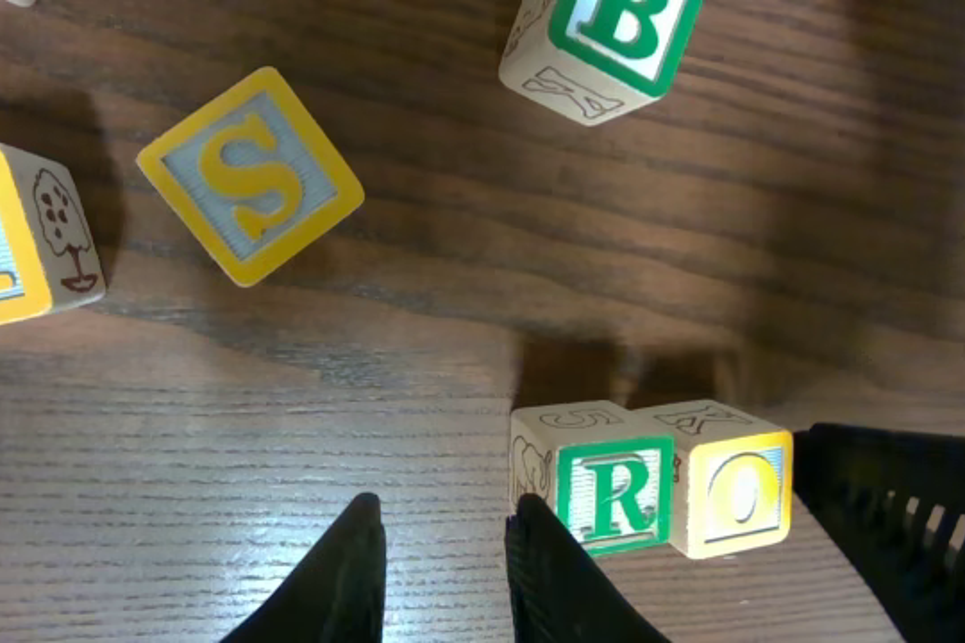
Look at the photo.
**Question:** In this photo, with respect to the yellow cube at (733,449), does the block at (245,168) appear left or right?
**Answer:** left

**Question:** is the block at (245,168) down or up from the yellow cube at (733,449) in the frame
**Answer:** up

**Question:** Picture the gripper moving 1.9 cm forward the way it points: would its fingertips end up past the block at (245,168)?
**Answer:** Nope.

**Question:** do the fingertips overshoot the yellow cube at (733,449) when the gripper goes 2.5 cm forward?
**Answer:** Nope.

